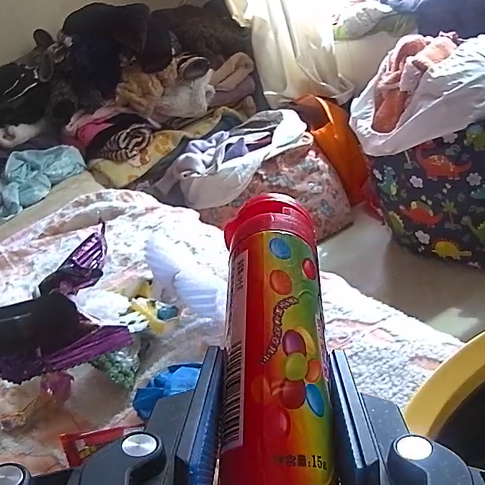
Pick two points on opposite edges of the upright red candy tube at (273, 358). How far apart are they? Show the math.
True size ≈ 2.5 cm
Opposite edges: (225, 358), (326, 358)
Size in the image = 326 - 225 = 101 px
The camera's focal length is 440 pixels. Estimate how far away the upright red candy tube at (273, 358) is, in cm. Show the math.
Depth = focal length × true size / size in the image = 440 × 2.5 / 101 = 10.9 cm
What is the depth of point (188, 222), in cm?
61.9
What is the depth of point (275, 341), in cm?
10.4
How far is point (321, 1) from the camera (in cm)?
154.8
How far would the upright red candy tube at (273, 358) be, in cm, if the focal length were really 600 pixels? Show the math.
Depth = focal length × true size / size in the image = 600 × 2.5 / 101 = 14.9 cm
